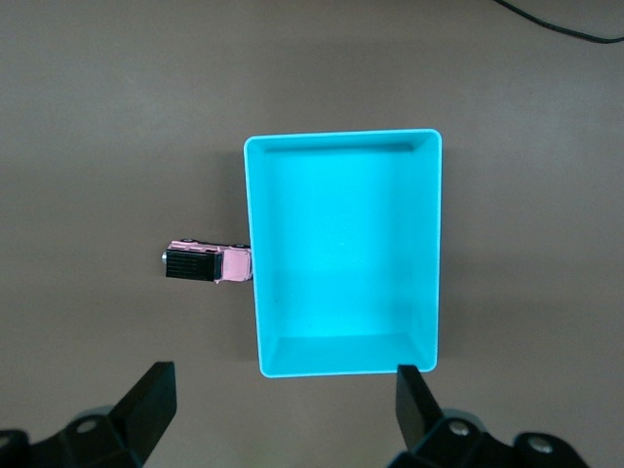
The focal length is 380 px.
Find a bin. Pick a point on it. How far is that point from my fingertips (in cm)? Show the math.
Where the fingertips would meet: pixel (289, 372), depth: about 16.4 cm
Bin: pixel (429, 253), depth: about 49.5 cm
Ahead = object depth - fingertip depth = 49.5 - 16.4 = 33.1 cm
Right of the fingertips: about 16.2 cm
Down from the fingertips: about -3.6 cm
Straight-line distance = sqrt(ahead^2 + right^2 + down^2) = sqrt(33.1^2 + 16.2^2 + (-3.6)^2) = 37.0 cm
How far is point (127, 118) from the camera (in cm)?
54.8
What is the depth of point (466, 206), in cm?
56.6
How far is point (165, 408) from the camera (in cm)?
14.0
